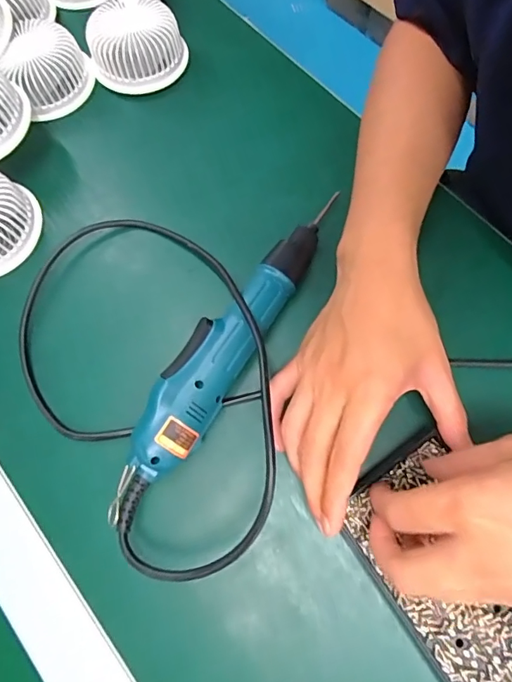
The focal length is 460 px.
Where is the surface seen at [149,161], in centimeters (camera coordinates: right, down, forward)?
(-9.5, -16.5, 39.2)

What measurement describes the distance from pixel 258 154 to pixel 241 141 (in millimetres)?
21

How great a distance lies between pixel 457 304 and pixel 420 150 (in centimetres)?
11.8

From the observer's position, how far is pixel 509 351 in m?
0.338

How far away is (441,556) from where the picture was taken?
0.775 feet

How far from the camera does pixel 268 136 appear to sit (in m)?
0.393

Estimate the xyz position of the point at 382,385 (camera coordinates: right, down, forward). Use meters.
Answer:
(0.076, 0.022, 0.277)

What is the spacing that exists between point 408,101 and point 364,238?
0.364 ft

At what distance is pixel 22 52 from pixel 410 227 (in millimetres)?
357

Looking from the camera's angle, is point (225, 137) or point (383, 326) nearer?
point (383, 326)

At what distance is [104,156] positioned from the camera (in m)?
0.393

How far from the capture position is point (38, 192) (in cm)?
38.0

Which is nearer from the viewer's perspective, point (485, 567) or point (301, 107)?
point (485, 567)

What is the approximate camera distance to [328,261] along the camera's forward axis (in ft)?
1.206

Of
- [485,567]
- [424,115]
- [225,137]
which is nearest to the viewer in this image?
[485,567]

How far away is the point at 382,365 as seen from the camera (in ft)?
0.911

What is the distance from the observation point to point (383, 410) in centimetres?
27.7

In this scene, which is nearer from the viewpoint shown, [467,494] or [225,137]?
[467,494]

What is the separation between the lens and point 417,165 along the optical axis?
0.318 metres

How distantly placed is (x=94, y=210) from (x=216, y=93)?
0.161 m

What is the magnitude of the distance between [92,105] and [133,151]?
0.061 meters

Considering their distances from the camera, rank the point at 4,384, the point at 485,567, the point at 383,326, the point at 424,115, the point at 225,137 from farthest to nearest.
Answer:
the point at 225,137
the point at 4,384
the point at 424,115
the point at 383,326
the point at 485,567

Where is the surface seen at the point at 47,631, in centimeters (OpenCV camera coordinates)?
(-13.0, 17.7, 31.6)
